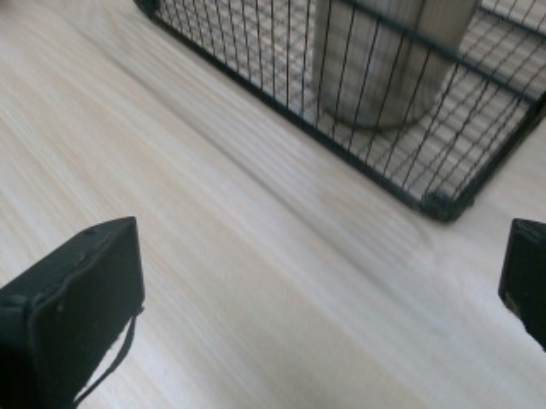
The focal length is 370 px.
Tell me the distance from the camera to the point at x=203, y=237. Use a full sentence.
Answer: The point at x=203, y=237 lies at roughly 8.5 inches from the camera.
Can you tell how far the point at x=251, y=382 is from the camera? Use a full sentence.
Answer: The image puts the point at x=251, y=382 at a depth of 7.0 inches.
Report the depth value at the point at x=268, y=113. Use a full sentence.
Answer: The point at x=268, y=113 appears at a camera distance of 10.4 inches.
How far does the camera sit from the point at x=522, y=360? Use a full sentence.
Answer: The camera is separated from the point at x=522, y=360 by 6.9 inches.
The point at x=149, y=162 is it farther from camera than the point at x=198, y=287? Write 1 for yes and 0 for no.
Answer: 1
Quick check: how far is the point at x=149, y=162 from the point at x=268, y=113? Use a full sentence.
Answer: In the real scene, the point at x=149, y=162 and the point at x=268, y=113 are separated by 3.5 inches, point to point.
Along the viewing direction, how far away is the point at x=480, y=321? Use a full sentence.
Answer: In camera coordinates, the point at x=480, y=321 has a depth of 7.3 inches.
